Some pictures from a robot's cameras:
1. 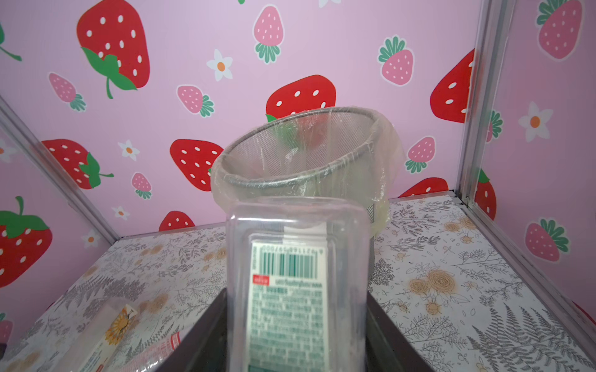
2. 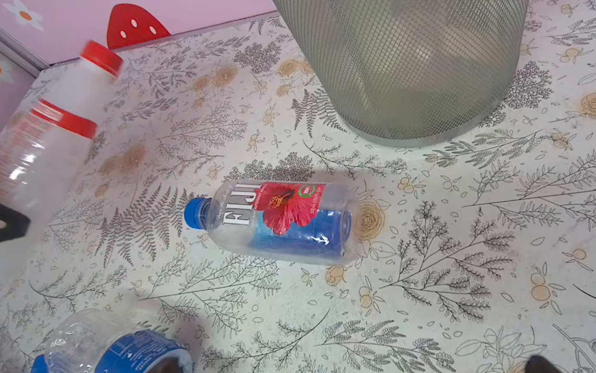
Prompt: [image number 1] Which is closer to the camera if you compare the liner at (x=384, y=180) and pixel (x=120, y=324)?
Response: The liner at (x=384, y=180)

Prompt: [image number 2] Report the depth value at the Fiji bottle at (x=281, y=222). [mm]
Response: Around 300 millimetres

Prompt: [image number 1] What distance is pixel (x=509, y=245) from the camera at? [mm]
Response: Around 423 millimetres

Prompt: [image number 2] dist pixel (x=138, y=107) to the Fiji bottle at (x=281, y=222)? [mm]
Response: Around 410 millimetres

